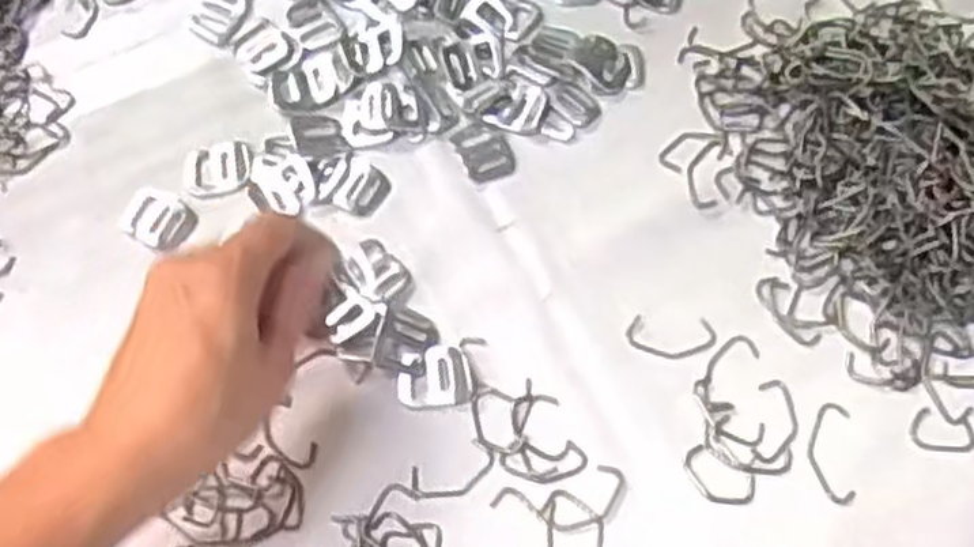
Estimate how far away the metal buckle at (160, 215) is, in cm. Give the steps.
Edges: (130, 200), (188, 237)
Real size ≈ 3.3 cm
Size in pixels = √((188 - 130)² + (237 - 200)²) = 69 px
Focal length ≈ 1030 px
Depth = focal length × real size / size in pixels = 1030 × 3.3 / 69 = 49.3 cm
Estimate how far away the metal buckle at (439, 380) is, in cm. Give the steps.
Edges: (396, 379), (471, 379)
Real size ≈ 3.4 cm
Size in pixels = 471 - 396 = 75 px
Depth = focal length × real size / size in pixels = 1030 × 3.4 / 75 = 46.7 cm
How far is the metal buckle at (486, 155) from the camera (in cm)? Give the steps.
Edges: (472, 126), (499, 179)
Real size ≈ 3.0 cm
Size in pixels = √((499 - 472)² + (179 - 126)²) = 59 px
Depth = focal length × real size / size in pixels = 1030 × 3.0 / 59 = 52.4 cm
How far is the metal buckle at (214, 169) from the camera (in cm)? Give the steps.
Edges: (184, 168), (251, 168)
Real size ≈ 3.4 cm
Size in pixels = 251 - 184 = 67 px
Depth = focal length × real size / size in pixels = 1030 × 3.4 / 67 = 52.3 cm
